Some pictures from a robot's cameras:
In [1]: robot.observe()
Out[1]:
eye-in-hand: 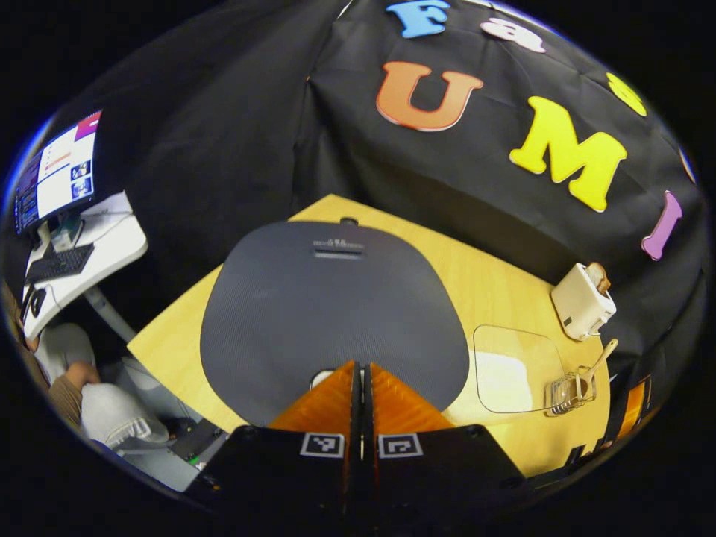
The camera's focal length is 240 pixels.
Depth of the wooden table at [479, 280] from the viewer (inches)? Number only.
22.1
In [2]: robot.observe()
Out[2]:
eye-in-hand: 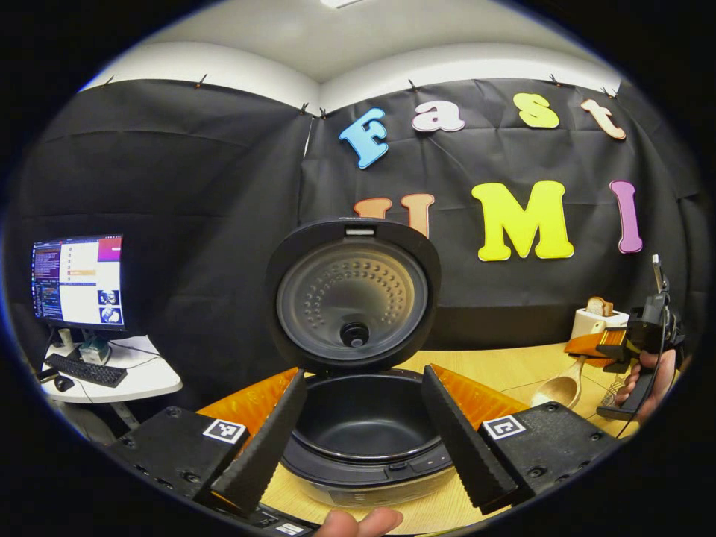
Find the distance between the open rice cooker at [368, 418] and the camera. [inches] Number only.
11.9
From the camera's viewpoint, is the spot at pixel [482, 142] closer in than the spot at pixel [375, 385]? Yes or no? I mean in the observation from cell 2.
No.
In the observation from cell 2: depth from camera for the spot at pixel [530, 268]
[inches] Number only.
23.1
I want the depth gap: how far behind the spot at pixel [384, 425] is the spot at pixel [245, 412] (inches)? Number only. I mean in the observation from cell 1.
1.1
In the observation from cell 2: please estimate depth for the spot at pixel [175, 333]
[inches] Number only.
25.7
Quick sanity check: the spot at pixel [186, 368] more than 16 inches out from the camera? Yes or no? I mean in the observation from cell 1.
No.
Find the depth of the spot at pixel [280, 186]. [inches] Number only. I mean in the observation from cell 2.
37.4
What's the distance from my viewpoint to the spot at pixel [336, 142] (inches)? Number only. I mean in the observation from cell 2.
38.3
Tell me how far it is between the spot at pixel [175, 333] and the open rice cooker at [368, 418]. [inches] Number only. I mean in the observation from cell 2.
30.5
